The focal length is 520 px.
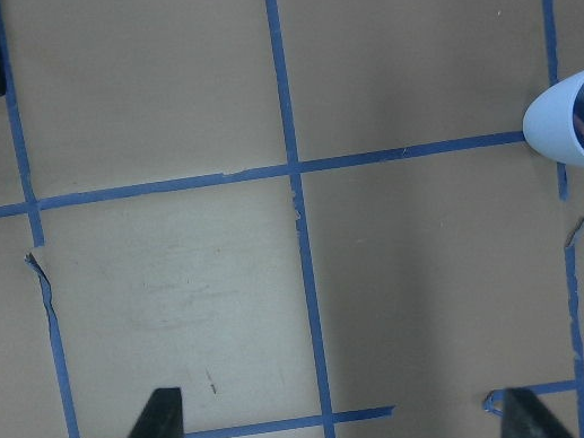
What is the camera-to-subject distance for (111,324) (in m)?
0.49

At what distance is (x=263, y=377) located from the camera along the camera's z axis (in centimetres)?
49.4

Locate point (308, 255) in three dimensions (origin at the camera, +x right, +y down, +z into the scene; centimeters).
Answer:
(1.6, 3.4, 48.1)

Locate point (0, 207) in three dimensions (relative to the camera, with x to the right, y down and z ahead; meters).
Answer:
(-0.266, -0.011, 0.479)

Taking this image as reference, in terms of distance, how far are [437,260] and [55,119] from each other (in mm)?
369

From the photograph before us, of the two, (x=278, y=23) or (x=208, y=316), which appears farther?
(x=208, y=316)

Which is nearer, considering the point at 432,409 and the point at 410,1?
the point at 410,1

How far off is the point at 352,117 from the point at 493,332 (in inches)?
9.37

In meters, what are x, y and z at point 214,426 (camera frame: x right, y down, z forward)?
(-0.074, 0.197, 0.500)

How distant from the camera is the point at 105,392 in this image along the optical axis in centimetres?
49.8

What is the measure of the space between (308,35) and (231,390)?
0.33 meters

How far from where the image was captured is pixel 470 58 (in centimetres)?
45.9

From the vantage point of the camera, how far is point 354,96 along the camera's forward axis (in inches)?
18.27

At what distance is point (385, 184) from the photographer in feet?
1.55

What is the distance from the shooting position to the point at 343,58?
460 millimetres

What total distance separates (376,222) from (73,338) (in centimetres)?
30.1

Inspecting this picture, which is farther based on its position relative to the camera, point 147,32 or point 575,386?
point 575,386

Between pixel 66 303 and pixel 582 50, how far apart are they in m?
0.52

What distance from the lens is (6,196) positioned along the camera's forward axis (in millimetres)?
478

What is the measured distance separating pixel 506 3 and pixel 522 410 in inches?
16.52

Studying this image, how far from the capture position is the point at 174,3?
457 mm
